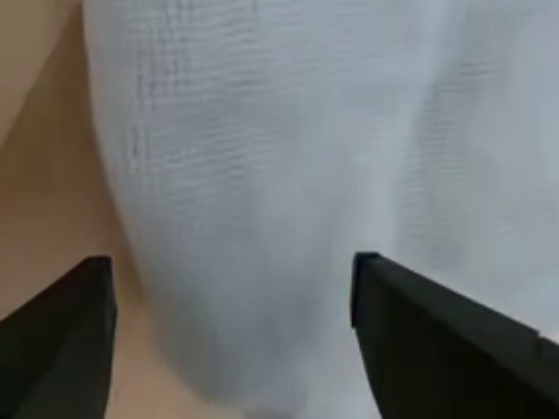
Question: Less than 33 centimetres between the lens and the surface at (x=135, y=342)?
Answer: Yes

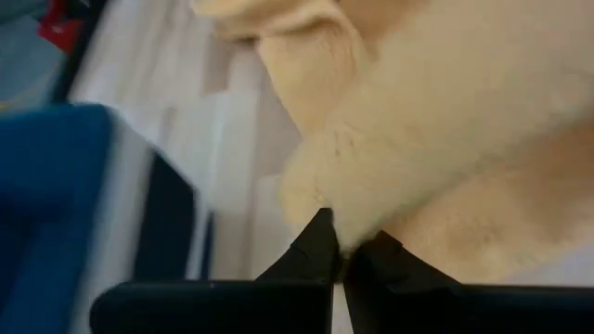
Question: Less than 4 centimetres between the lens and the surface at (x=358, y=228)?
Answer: No

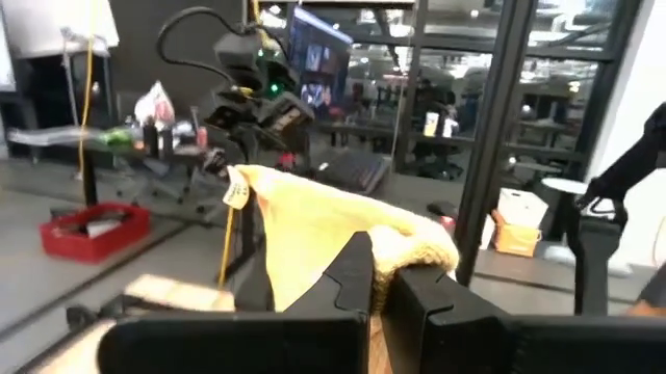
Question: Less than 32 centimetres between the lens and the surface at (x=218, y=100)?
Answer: No

